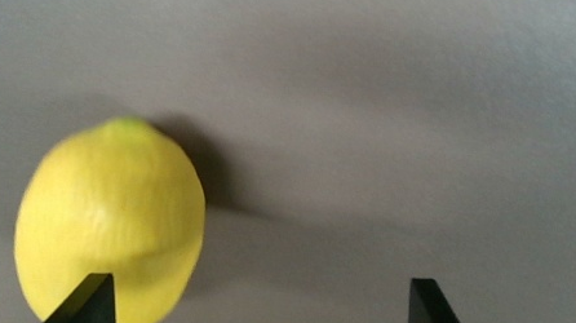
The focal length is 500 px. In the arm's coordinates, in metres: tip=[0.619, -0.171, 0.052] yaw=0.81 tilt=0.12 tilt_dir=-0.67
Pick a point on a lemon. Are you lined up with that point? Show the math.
Lemon: pixel (114, 198)
Going straight down, the gripper lands at: (269, 227)
Error right in the image ≈ -0.049 m
Error up in the image ≈ 0.034 m
Image right, in the arm's axes = (cos(yaw), sin(yaw)) = (cos(0.81), sin(0.81)) = (0.689, 0.724)
Image up, in the arm's axes = (-sin(yaw), cos(yaw)) = (-0.724, 0.689)
Move = error right × image right + error up × image up = -0.049 × (0.689, 0.724) + 0.034 × (-0.724, 0.689) = (-0.058, -0.012) m
Goal = tip + move = (0.619, -0.171) + (-0.058, -0.012) = (0.561, -0.183) m
Length of the move = √((-0.058)² + (-0.012)²) = 0.059 m
Lined up (within 0.02 m)? 0.059 ≥ 0.02, so no
